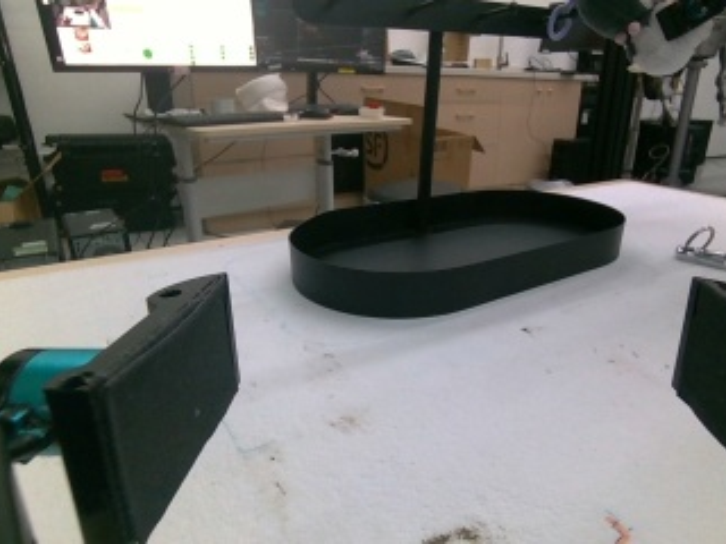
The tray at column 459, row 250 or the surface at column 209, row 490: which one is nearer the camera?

The surface at column 209, row 490

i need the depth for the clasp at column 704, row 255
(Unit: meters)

0.384 meters

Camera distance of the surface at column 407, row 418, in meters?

0.213 meters

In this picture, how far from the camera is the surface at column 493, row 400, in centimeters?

22.2 centimeters

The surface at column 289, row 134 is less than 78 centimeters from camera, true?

No

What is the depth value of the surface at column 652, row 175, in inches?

134.6 inches

